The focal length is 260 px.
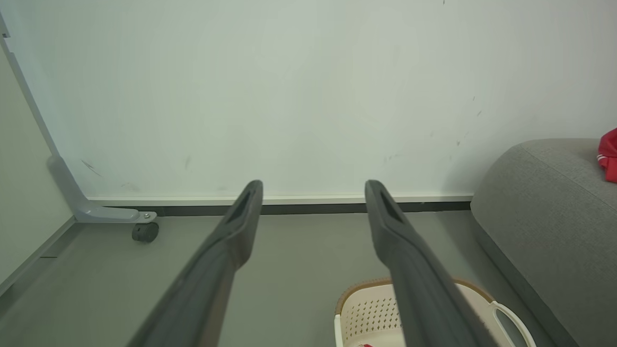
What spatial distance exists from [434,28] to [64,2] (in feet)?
2.508

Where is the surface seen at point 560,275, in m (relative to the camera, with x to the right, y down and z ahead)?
(0.464, 0.187, 0.435)

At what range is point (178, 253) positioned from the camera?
0.651m

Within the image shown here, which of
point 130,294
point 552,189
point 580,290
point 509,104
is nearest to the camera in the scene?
point 580,290

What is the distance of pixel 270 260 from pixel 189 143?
1.194 feet

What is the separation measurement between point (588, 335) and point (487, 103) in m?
0.530

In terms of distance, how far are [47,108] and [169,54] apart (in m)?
0.330

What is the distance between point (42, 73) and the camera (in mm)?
541

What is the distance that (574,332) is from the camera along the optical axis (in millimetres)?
403

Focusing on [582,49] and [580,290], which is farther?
[582,49]

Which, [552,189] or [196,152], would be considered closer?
[552,189]

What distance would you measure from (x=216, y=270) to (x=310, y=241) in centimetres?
66.1

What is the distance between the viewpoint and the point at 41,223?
1.801 feet

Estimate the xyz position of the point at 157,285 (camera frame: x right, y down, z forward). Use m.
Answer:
(-0.346, 0.256, 0.573)

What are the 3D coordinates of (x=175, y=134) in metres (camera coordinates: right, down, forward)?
(-0.331, -0.097, 0.638)

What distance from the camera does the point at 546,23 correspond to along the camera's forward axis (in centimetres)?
55.7

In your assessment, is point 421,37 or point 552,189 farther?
point 421,37

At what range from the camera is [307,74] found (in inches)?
23.24

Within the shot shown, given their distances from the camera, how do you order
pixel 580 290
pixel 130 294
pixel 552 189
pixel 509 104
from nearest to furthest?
pixel 580 290, pixel 552 189, pixel 130 294, pixel 509 104

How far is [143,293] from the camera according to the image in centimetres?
55.7

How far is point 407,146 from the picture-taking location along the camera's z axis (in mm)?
700

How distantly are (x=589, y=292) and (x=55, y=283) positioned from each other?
1070 mm

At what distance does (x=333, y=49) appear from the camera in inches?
22.26
